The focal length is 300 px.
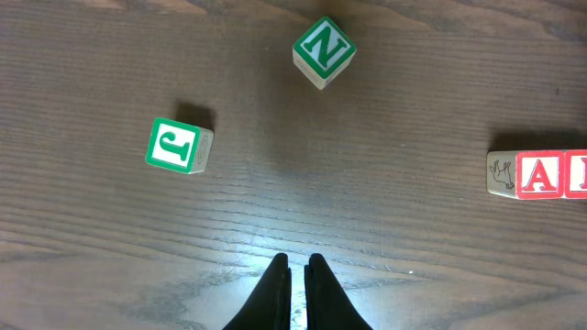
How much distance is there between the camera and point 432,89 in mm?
212

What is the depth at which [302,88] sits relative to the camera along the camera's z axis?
21.3cm

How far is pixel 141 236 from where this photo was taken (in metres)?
0.219

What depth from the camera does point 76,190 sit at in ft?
0.714

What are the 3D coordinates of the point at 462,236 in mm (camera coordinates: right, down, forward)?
(122, 52, 217)

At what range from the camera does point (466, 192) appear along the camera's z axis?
21.5cm

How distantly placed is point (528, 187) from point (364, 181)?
101mm

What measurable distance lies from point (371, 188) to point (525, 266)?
12.8cm

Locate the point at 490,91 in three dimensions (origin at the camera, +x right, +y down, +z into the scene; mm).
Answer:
(139, -53, 212)

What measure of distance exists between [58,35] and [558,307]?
416mm

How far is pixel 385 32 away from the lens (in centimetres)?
21.1

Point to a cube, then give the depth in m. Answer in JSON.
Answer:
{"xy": [538, 174], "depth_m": 0.183}

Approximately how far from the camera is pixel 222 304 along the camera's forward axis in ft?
0.724

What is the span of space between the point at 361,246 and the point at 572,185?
13.7cm

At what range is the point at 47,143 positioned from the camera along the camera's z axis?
216 millimetres
